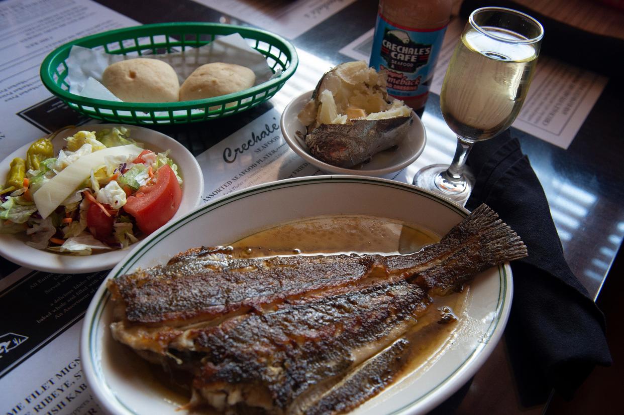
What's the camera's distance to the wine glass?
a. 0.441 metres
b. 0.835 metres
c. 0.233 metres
a

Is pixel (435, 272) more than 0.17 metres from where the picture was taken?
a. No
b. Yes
b

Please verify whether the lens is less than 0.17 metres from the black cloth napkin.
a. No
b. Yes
a

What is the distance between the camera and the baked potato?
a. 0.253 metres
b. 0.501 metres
b

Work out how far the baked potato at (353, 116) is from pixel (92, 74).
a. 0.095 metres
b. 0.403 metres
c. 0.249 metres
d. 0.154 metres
c

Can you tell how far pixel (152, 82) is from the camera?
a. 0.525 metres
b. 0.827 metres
a

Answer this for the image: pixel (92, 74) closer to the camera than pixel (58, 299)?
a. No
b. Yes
a

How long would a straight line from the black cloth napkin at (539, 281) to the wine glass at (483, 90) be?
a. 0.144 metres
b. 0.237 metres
a

